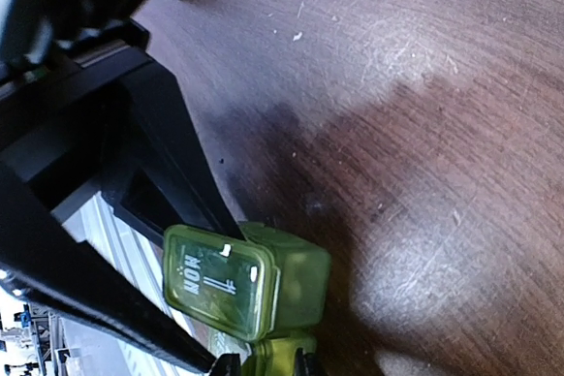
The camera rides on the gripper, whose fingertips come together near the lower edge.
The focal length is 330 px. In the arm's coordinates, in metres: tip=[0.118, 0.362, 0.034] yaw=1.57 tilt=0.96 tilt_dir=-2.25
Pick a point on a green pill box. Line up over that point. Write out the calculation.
Green pill box: at (256, 288)
Going straight down, the gripper lands at: (267, 367)
Gap right in the image ≈ 0.008 m (as if seen from straight overhead; perspective puts the point's pixel left of the landing spot)
Gap up in the image ≈ 0.028 m
Image right, in the arm's axes = (cos(yaw), sin(yaw)) = (cos(1.57), sin(1.57)) = (0.001, 1.000)
Image up, in the arm's axes = (-sin(yaw), cos(yaw)) = (-1.000, 0.001)
Move = gap right × image right + gap up × image up = 0.008 × (0.001, 1.000) + 0.028 × (-1.000, 0.001) = (-0.028, 0.008) m
New position = tip + move = (0.118, 0.362) + (-0.028, 0.008) = (0.090, 0.370) m
Length of the move = √((-0.028)² + 0.008²) = 0.029 m
Lined up already (within 0.02 m)? 0.029 ≥ 0.02, so no
